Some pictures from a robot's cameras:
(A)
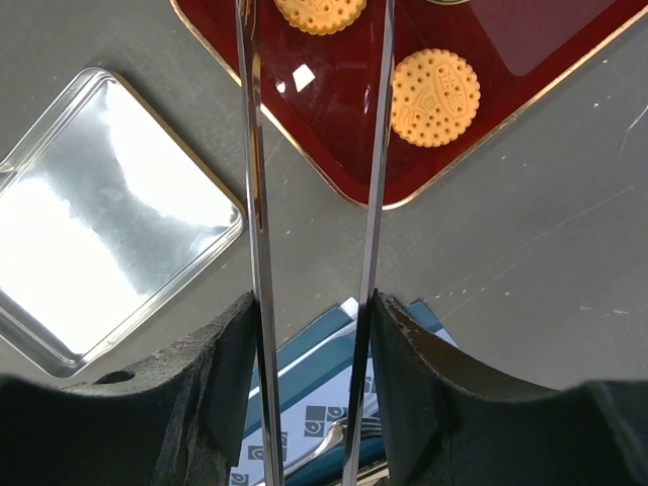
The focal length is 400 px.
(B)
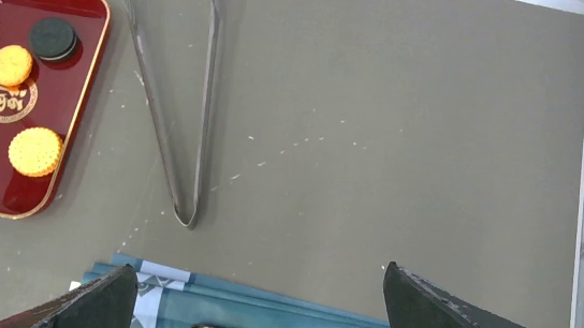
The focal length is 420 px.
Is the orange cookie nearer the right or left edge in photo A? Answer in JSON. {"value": "right"}
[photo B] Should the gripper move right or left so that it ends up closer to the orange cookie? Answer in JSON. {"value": "left"}
